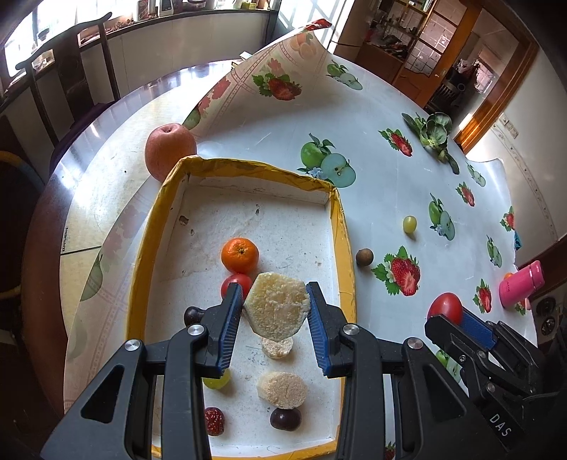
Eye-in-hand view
The picture puts the spot at (423,288) at a depth of 25.5 cm.
The picture puts the spot at (287,132) at a depth of 31.3 cm.
Measured point to point, the spot at (143,184) and the spot at (423,288) are 40.9 cm apart.
